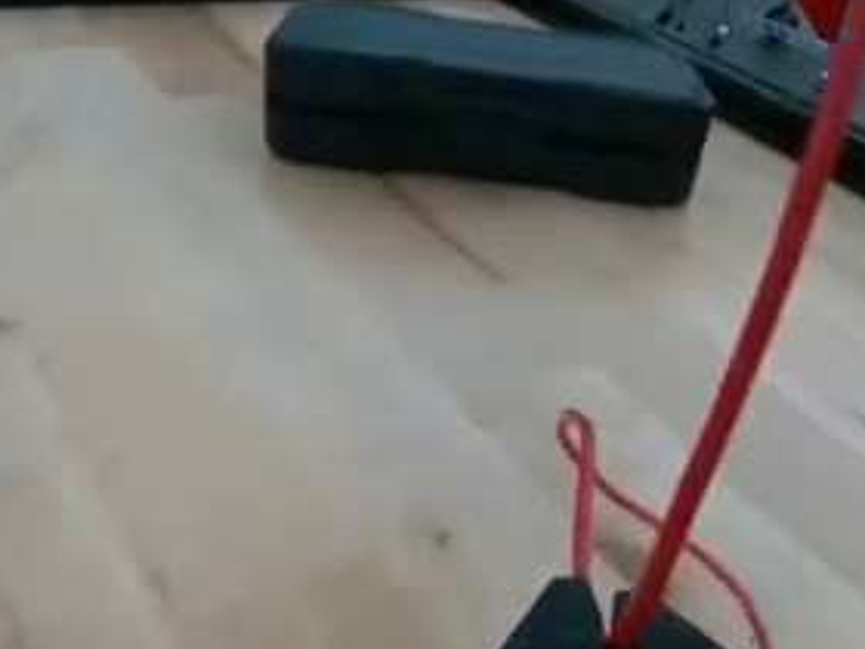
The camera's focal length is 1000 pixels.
[request] How far does the dark block extend at its longest in cm? Tell me briefly.
[reply] Probably 15.5 centimeters.
[request] Could you estimate how far the dark block is from the camera in cm? Answer in a sentence.
[reply] I'd say 34.4 centimeters.
